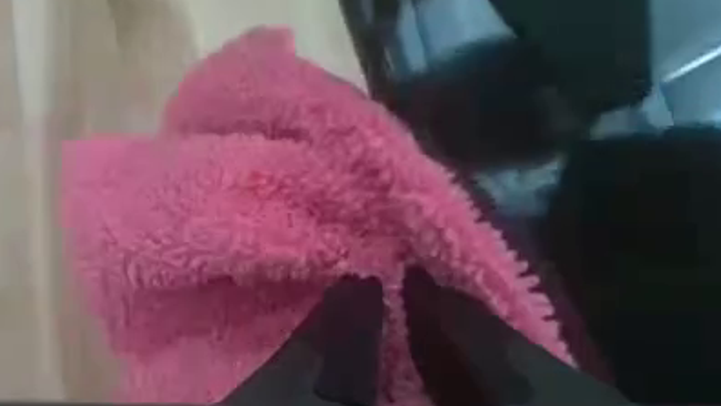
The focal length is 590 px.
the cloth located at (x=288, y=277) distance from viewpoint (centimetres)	9.7
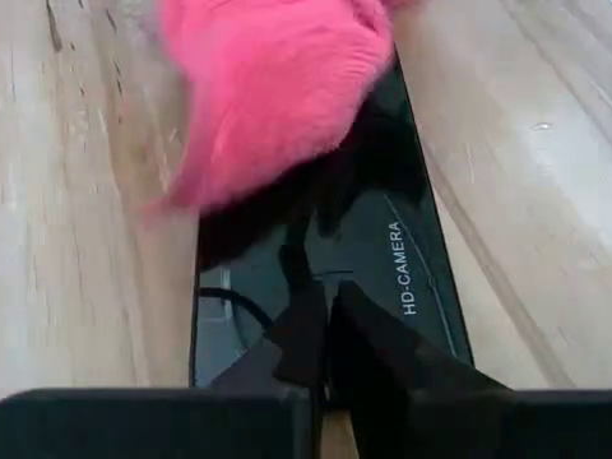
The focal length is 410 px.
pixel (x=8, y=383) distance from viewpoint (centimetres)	9.8
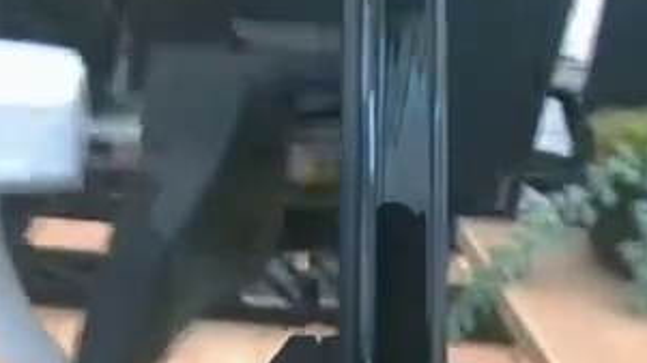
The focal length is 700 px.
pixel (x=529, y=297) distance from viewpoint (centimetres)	37.4
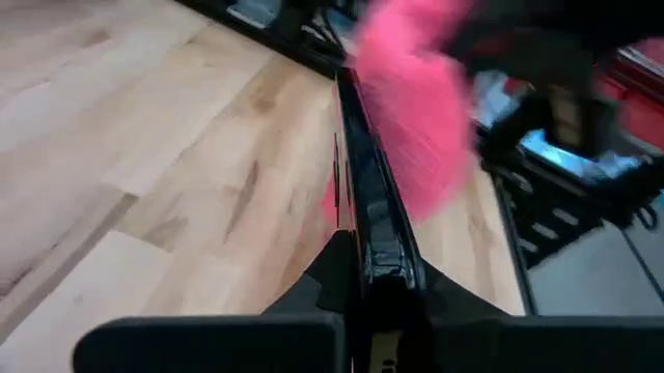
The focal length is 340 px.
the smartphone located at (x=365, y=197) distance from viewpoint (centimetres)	8.4
